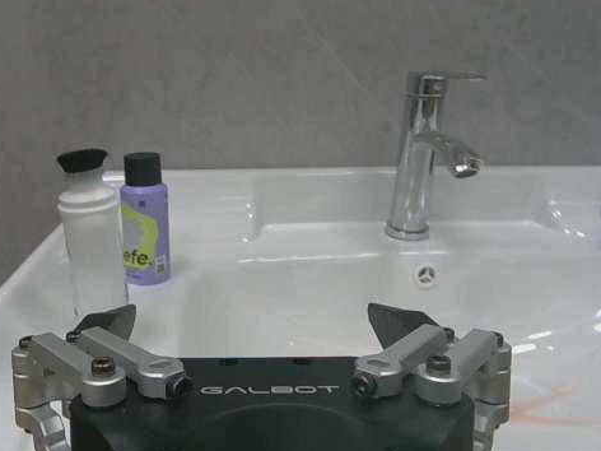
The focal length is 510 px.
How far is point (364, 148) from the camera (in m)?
0.636
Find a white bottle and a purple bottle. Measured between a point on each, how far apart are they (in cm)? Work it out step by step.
White bottle: pixel (88, 232), depth: about 33.1 cm
Purple bottle: pixel (145, 218), depth: about 45.3 cm
Offset across the image: about 1.9 cm
Depth offset = 45.3 - 33.1 = 12.2 cm
Total distance = sqrt(offset across the image^2 + depth offset^2) = sqrt(1.9^2 + 12.2^2) = 12.3 cm
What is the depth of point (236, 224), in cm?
59.5
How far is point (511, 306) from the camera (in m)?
0.534
